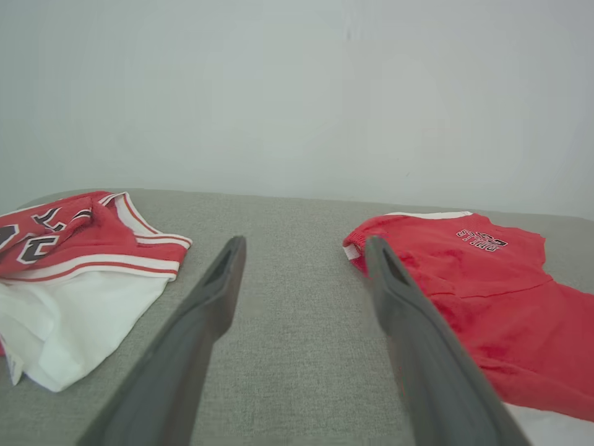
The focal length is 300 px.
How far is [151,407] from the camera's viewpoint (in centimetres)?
5.5

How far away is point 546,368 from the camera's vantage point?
234 millimetres

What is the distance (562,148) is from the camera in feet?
2.15

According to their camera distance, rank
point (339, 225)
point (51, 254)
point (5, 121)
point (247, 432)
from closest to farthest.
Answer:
point (247, 432) < point (51, 254) < point (339, 225) < point (5, 121)

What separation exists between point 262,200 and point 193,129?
0.23 meters

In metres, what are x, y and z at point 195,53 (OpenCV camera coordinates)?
(-0.171, -0.286, 0.498)

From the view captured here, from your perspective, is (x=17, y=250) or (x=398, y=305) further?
(x=17, y=250)

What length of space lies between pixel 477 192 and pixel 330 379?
0.64m

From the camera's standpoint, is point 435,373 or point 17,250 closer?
point 435,373

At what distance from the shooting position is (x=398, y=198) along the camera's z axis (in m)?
0.68

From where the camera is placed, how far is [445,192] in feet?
2.24

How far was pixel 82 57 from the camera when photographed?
19.08 inches

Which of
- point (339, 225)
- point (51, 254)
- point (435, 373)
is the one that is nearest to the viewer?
point (435, 373)

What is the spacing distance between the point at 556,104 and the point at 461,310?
0.62m

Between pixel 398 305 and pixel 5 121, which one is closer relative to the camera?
pixel 398 305

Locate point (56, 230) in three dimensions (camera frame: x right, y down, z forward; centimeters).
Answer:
(-21.3, 0.6, 26.4)

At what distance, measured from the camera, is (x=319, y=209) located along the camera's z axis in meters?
0.43

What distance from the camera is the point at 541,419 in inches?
7.63

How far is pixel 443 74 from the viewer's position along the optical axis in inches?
21.70

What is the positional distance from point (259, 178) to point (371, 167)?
0.775 feet

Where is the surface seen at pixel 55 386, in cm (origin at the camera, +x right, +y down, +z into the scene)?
(-14.8, 10.0, 18.2)

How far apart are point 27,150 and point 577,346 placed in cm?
84.6

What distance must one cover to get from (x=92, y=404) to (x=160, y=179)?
1.582 ft
